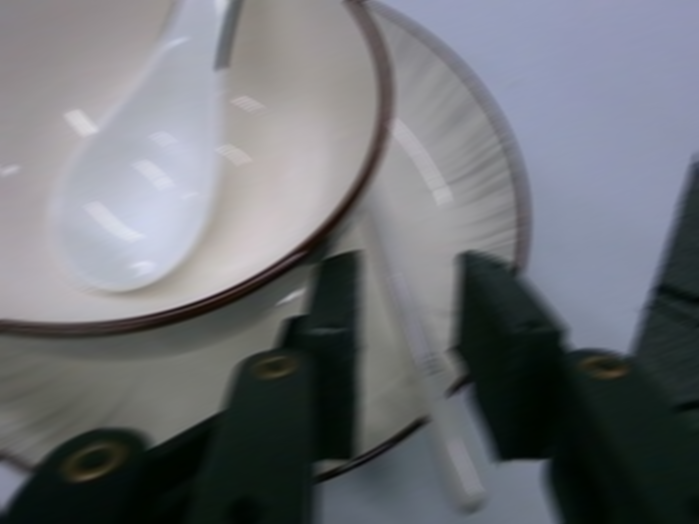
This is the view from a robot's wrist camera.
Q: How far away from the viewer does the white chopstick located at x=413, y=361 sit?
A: 10.3 centimeters
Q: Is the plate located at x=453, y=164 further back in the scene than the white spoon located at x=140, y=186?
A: Yes
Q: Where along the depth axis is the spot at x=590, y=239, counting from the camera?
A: 17.7 centimeters
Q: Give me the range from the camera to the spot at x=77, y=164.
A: 13.5 centimeters
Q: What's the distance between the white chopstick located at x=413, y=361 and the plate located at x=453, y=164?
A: 9.0 centimeters
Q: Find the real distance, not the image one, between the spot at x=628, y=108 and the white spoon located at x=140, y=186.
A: 20.6 centimeters
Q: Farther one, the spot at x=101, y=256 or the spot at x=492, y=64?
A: The spot at x=492, y=64
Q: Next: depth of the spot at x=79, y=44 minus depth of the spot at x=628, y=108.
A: -7.0 centimeters
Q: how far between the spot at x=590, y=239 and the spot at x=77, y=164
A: 17.4 centimeters
